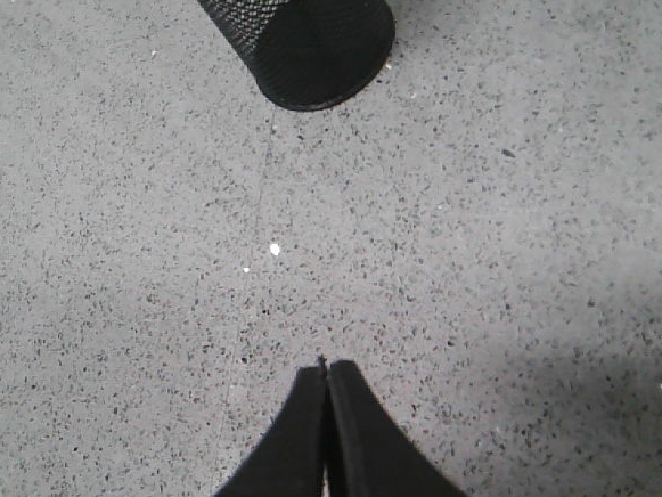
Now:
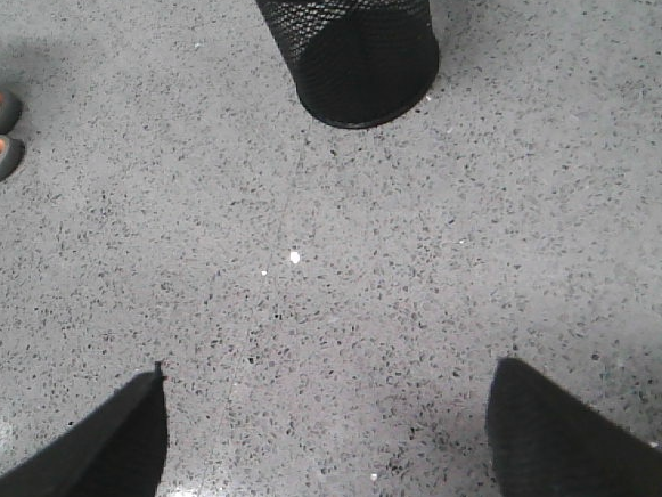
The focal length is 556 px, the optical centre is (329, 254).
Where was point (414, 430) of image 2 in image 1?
[415, 407]
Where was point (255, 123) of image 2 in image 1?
[220, 121]
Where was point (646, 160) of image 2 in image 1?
[618, 91]
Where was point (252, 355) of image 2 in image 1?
[244, 354]
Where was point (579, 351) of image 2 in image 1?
[574, 300]
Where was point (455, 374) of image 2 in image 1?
[449, 343]
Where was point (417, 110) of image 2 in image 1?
[378, 80]
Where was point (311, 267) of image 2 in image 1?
[292, 256]
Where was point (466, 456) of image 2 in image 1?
[471, 426]
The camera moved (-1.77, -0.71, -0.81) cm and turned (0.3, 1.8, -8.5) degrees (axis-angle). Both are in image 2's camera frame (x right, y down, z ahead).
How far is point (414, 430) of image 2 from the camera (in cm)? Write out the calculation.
Match in image 1: (415, 407)
Lens distortion: small
With the camera's turn undone = (415, 407) rotated by (-0.3, -1.8, 8.5) degrees = (374, 419)
Parallax in x = 374 - 414 = -40 px
Pixels from centre = 374 - 329 = 45 px
Depth = (focal length * move right - pixels from centre * move ahead) / parallax = (556 * (-1.77) - 45 * (-0.81)) / (-40) = (-984.12 - (-36.45)) / (-40) = -947.67 / (-40) = 23.7 cm
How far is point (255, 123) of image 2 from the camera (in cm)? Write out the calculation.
Match in image 1: (220, 121)
Lens distortion: small
With the camera's turn undone = (220, 121) rotated by (-0.3, -1.8, 8.5) degrees = (223, 107)
Parallax in x = 223 - 255 = -32 px
Pixels from centre = 223 - 329 = -106 px
Depth = (focal length * move right - pixels from centre * move ahead) / parallax = (556 * (-1.77) - (-106) * (-0.81)) / (-32) = (-984.12 - 85.86) / (-32) = -1069.98 / (-32) = 33.4 cm
